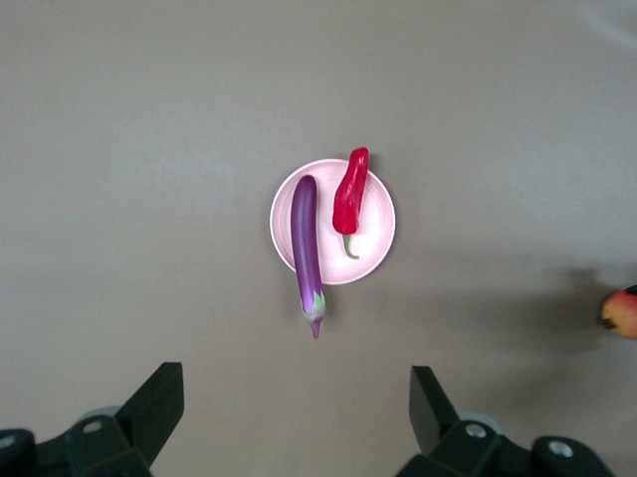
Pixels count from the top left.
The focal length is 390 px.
Counting only the direction the gripper points, the long purple eggplant located at (x=304, y=199) is ahead of the jaw tips by 43.1 centimeters.
In the gripper frame, the vertical correction needed to align with the long purple eggplant located at (x=304, y=199) is 9.1 centimeters up.
